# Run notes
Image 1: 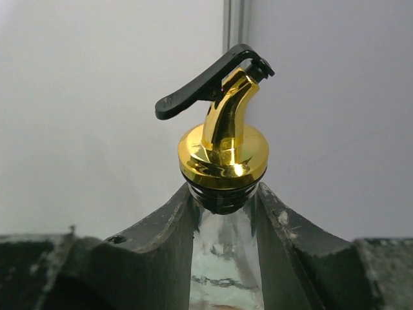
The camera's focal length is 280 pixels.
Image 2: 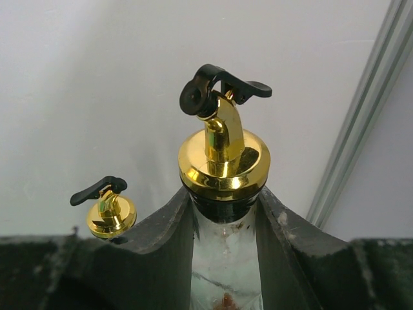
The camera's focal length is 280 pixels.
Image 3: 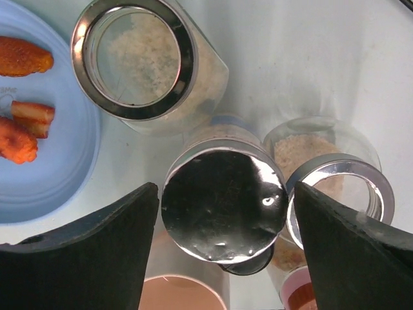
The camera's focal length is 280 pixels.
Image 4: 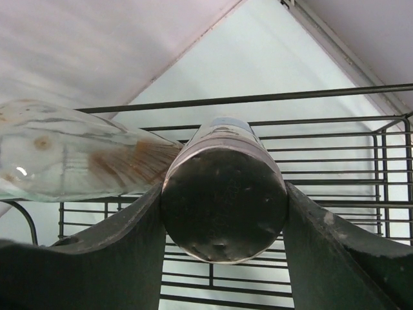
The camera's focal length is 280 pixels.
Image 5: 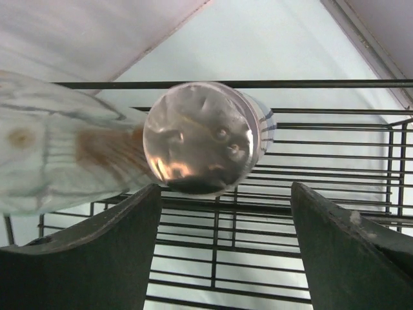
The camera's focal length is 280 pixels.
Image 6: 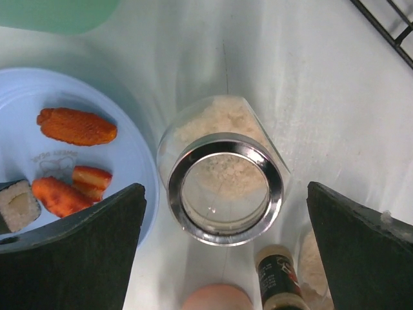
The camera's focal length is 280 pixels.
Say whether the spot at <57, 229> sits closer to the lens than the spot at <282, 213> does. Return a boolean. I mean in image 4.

False

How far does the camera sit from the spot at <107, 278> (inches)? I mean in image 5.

Looks like 3.3 in.

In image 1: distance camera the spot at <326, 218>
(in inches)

Close to 16.0 in.

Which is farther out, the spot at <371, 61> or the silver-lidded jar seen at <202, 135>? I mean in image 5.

The spot at <371, 61> is further away.

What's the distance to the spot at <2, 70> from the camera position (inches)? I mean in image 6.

Approximately 9.2 in.

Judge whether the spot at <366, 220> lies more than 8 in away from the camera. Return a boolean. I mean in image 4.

True

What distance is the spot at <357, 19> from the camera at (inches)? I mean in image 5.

It's 15.9 in away.

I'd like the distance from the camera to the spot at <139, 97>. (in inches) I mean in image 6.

Approximately 9.9 in.

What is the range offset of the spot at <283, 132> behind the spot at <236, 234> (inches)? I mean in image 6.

About 3.1 in further away.

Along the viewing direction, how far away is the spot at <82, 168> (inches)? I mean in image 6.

The depth is 10.4 in.

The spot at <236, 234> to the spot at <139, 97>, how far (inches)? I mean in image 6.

Somewhere around 5.9 in.

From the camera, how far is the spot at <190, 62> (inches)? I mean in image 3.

Close to 6.0 in.

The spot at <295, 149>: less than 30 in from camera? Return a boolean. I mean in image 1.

True

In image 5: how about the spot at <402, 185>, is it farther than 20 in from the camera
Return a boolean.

False

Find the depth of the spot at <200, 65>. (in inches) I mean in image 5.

I'd estimate 17.3 in.

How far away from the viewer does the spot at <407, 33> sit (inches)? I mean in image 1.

Roughly 11.1 in from the viewpoint.

